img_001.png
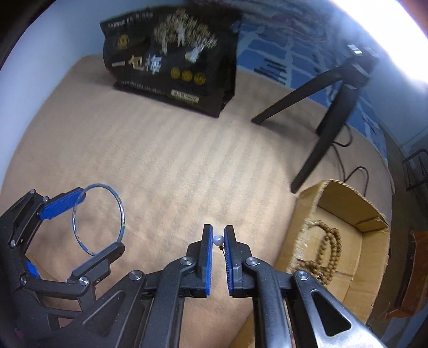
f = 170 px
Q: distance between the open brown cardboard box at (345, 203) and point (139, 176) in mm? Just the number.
269

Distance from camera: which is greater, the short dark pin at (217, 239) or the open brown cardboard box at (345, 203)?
open brown cardboard box

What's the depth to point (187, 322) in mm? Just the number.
142

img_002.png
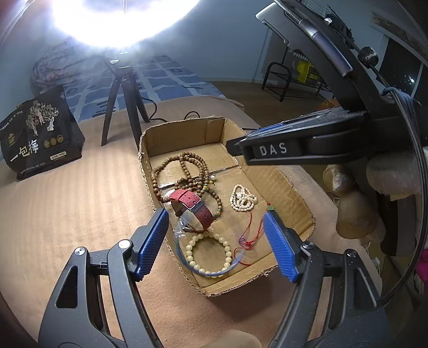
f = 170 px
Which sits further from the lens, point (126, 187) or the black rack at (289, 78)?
black rack at (289, 78)

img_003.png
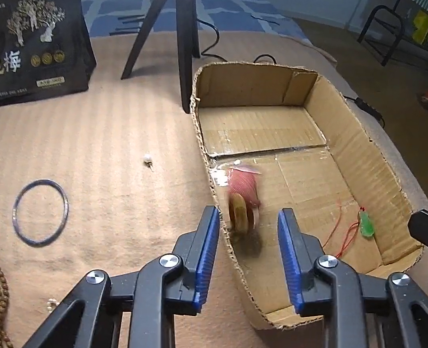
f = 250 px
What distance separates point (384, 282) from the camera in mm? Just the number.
63

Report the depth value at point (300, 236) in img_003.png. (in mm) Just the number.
95

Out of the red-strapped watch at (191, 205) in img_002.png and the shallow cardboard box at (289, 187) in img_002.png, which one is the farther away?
shallow cardboard box

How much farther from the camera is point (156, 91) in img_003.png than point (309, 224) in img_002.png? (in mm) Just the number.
133

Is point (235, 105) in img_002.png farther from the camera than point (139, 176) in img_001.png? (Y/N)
Y

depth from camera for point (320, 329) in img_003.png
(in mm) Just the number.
176

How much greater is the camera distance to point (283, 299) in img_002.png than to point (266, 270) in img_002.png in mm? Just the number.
28

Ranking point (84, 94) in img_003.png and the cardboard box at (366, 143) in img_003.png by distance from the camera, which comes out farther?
point (84, 94) in img_003.png

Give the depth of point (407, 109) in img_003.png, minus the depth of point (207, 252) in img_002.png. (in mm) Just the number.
853

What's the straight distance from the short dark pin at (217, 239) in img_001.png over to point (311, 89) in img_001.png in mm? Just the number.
186

